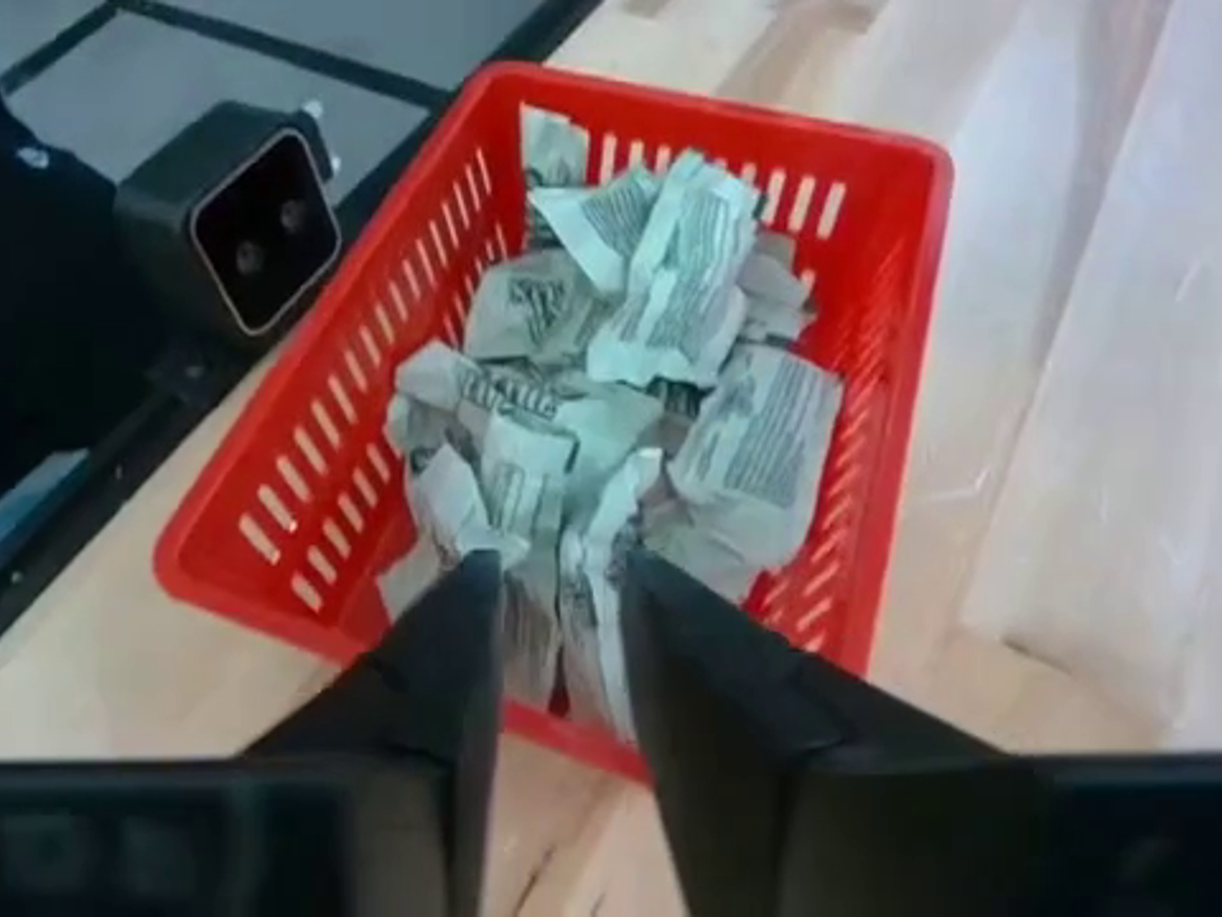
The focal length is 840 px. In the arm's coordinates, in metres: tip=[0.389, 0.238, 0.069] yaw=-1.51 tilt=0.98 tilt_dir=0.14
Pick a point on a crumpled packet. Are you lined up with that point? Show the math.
Crumpled packet: at (594, 604)
Going straight down, the gripper lands at: (590, 707)
Gap right in the image ≈ 0.002 m
Gap up in the image ≈ 0.016 m
Image right, in the arm's axes = (cos(yaw), sin(yaw)) = (cos(-1.51), sin(-1.51)) = (0.061, -0.998)
Image up, in the arm's axes = (-sin(yaw), cos(yaw)) = (0.998, 0.061)
Move = gap right · image right + gap up · image up = 0.002 · (0.061, -0.998) + 0.016 · (0.998, 0.061) = (0.016, -0.001) m
Goal = tip + move = (0.389, 0.238) + (0.016, -0.001) = (0.405, 0.237) m
Length of the move = √(0.016² + (-0.001)²) = 0.016 m
Lined up (within 0.02 m)? 0.016 < 0.02, so yes
